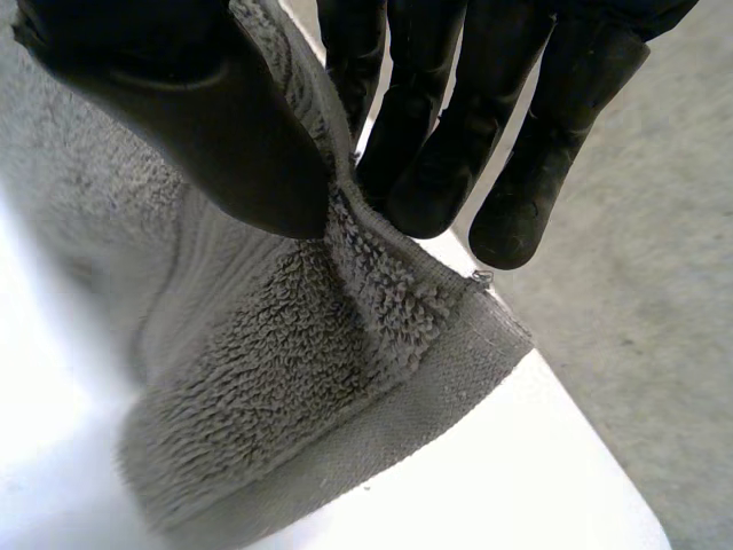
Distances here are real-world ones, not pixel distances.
The distance of the spot at (x=659, y=191) from the spot at (x=720, y=172) is about 2.4 inches.
Seen from the camera, the spot at (x=720, y=172) lies at a depth of 20.3 inches.
The camera is separated from the spot at (x=552, y=466) by 20.7 inches.
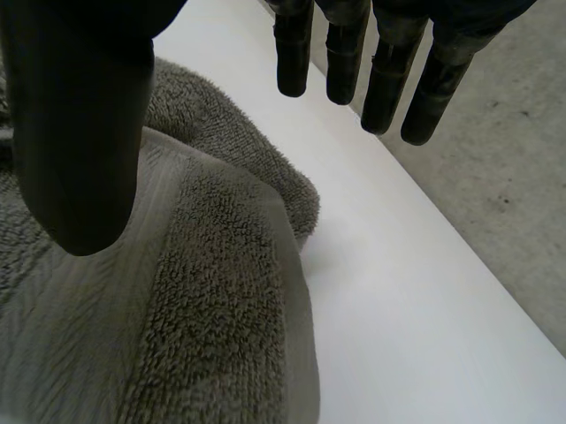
The distance of the spot at (x=351, y=161) from the spot at (x=318, y=275) is about 8.0 inches.
Seen from the camera, the spot at (x=367, y=44) lies at a depth of 23.3 inches.
The camera is separated from the spot at (x=562, y=212) by 17.2 inches.
